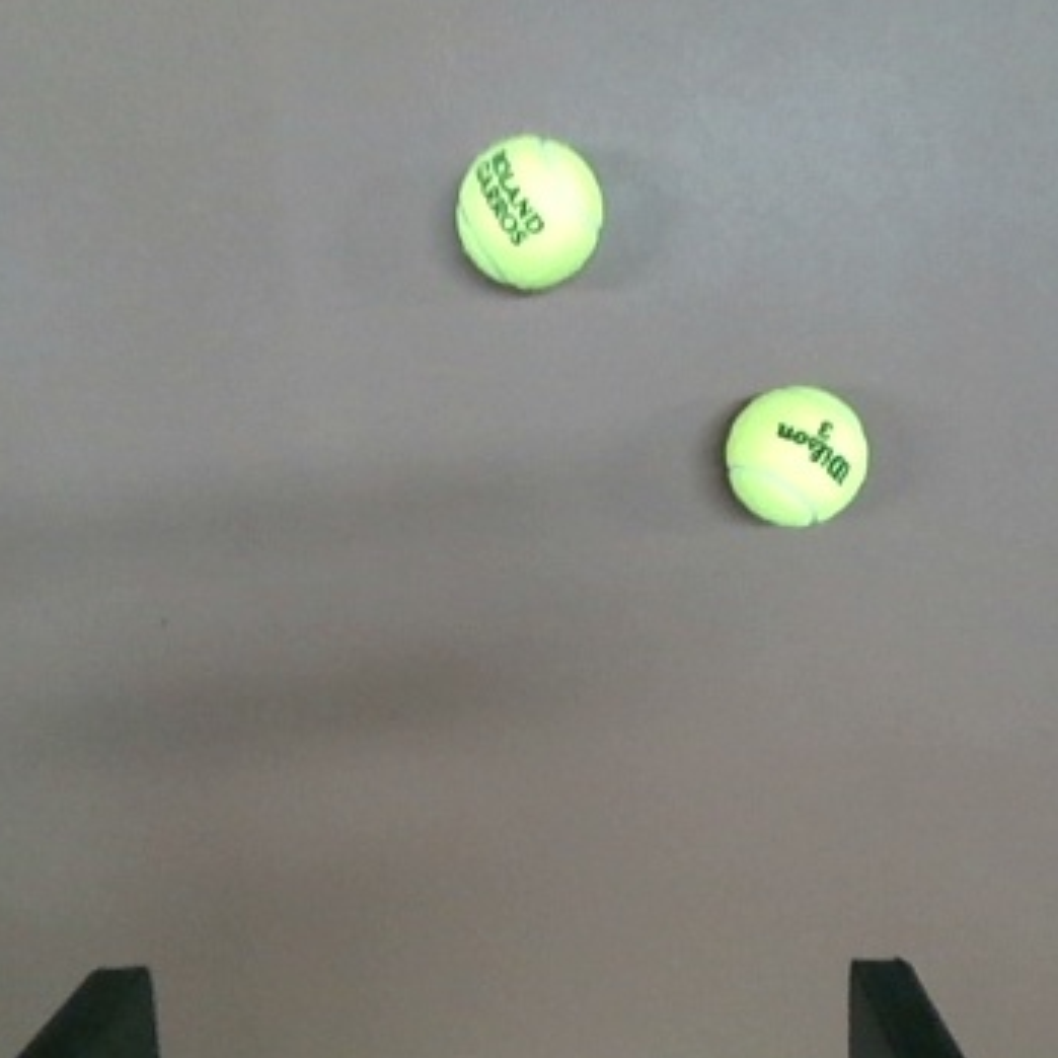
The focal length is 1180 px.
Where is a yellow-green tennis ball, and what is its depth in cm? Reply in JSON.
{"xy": [530, 193], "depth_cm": 52.3}
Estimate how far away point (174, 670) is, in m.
0.628
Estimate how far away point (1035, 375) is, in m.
0.598
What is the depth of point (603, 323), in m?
0.592
